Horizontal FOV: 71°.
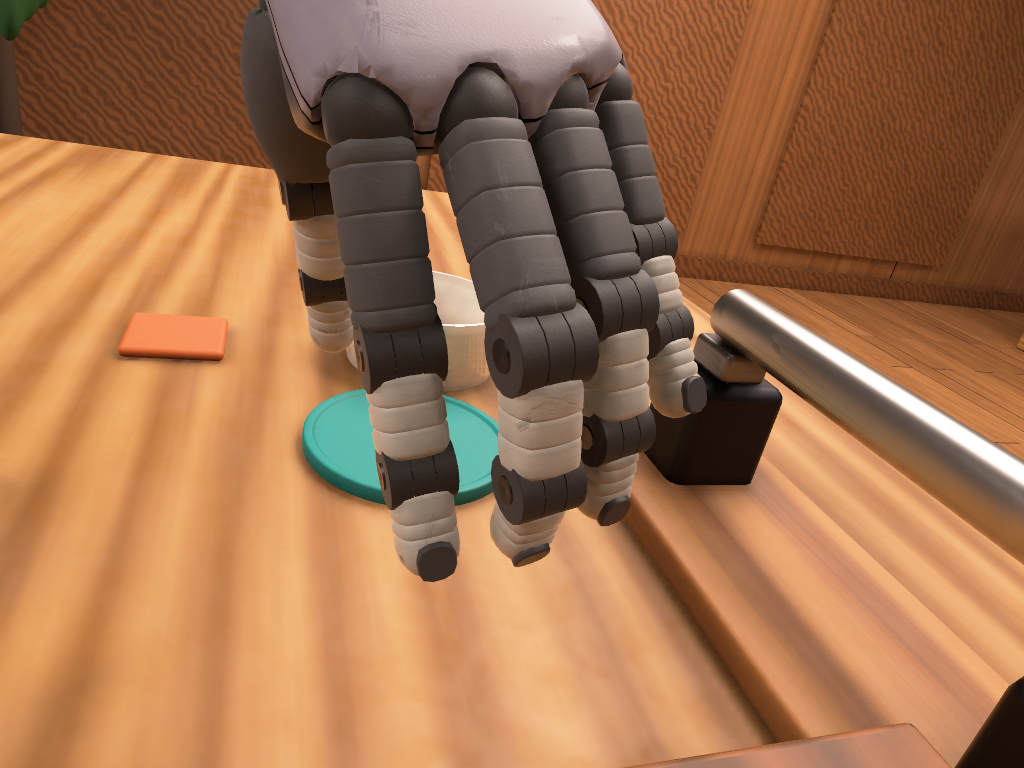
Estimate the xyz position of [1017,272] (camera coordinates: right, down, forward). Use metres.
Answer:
(3.554, -0.784, 5.043)

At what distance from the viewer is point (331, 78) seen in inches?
5.18

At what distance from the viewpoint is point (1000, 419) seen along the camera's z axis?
3.025 metres

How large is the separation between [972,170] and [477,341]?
5.085m

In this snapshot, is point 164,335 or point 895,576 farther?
point 164,335

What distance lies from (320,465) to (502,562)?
112 mm

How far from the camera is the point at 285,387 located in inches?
18.47

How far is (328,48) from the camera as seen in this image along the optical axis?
0.130 m

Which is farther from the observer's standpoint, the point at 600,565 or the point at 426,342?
the point at 600,565

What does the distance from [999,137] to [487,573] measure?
209.21 inches

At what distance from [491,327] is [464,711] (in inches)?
7.53

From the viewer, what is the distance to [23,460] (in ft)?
1.156

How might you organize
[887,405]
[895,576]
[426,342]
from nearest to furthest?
[426,342] → [887,405] → [895,576]

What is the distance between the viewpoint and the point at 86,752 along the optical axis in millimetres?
228

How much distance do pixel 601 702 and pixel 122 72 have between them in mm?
3463

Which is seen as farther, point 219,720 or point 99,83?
point 99,83

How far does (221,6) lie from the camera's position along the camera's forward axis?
2971mm

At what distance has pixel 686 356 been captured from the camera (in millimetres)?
169

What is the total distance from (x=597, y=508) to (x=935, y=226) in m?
5.285

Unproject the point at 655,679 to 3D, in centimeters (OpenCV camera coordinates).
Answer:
(6.0, 12.4, 30.2)

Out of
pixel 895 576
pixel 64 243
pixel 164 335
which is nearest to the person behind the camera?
pixel 895 576

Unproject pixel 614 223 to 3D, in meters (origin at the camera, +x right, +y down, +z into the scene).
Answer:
(0.021, -0.033, 0.146)

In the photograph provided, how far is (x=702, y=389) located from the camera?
0.553 feet
